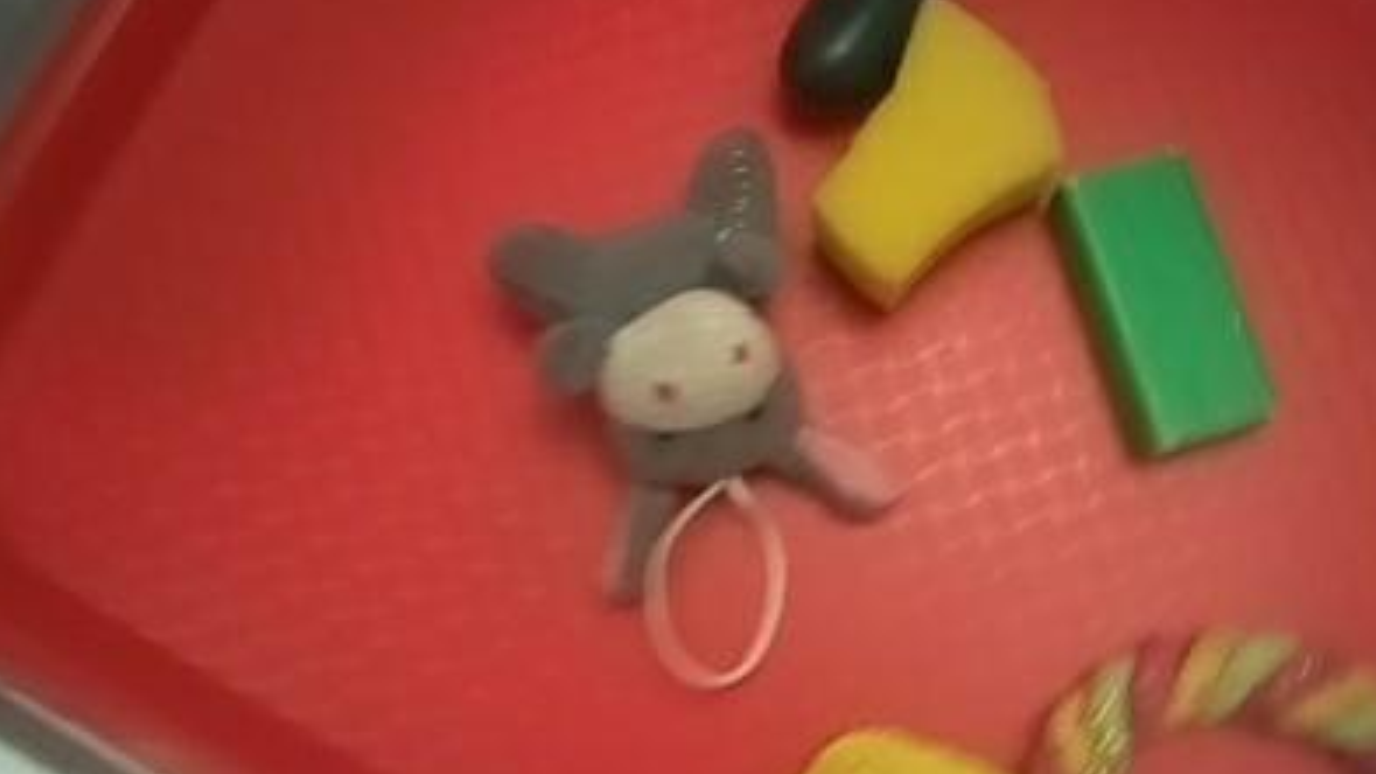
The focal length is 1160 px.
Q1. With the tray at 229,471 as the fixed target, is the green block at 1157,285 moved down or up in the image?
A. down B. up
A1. A. down

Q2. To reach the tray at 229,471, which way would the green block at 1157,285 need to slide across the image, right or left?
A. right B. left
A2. B. left

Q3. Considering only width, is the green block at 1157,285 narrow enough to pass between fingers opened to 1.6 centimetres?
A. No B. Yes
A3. A. No

